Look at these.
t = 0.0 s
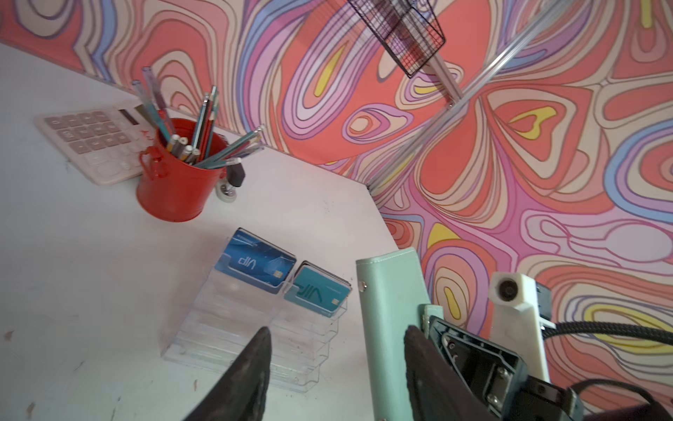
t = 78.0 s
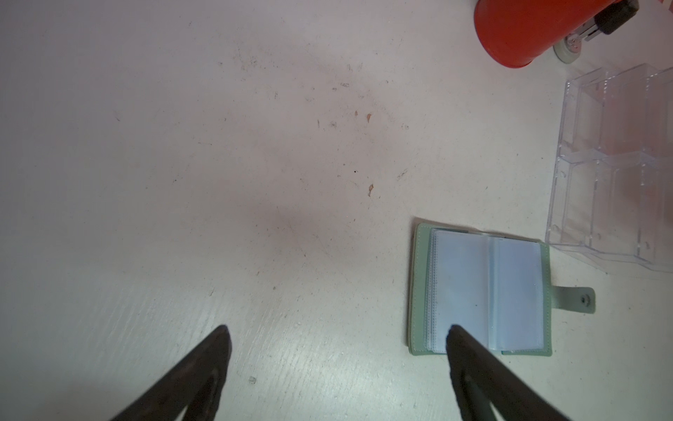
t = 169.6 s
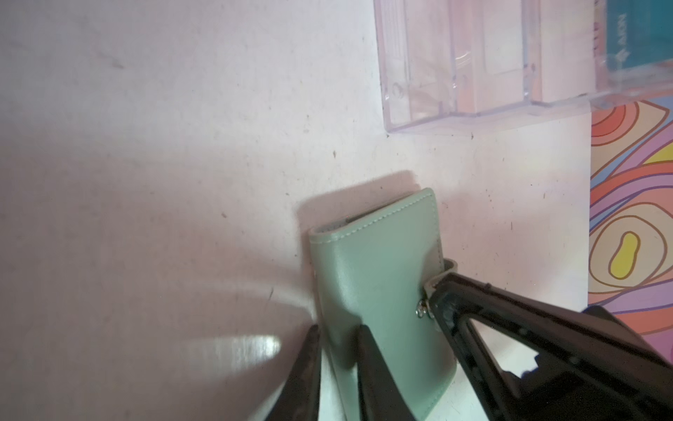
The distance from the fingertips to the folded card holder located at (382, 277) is 31 mm.
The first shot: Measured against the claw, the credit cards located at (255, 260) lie left.
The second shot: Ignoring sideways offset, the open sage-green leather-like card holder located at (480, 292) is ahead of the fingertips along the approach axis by 106 mm.
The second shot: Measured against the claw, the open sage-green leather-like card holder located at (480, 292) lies right.
